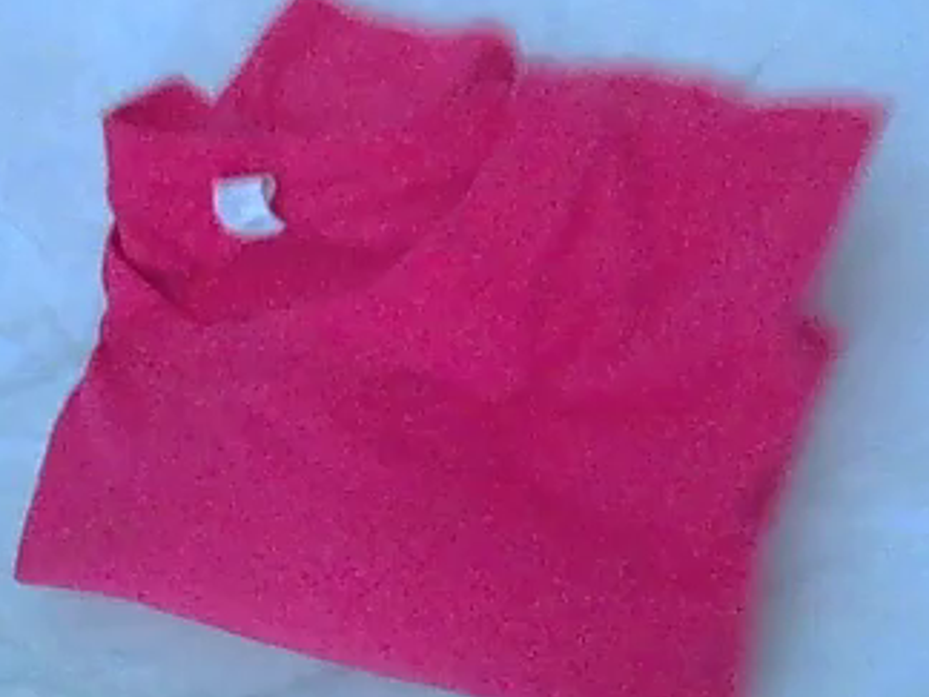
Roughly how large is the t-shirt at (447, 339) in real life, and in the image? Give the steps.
Physical span ≈ 18.7 cm
Edge pixels: (377, 673), (511, 38)
Span in pixels = √((511 − 377)² + (673 − 38)²) = 649 px
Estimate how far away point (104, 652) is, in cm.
36.2
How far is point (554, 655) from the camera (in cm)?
26.7
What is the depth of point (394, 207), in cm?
31.5
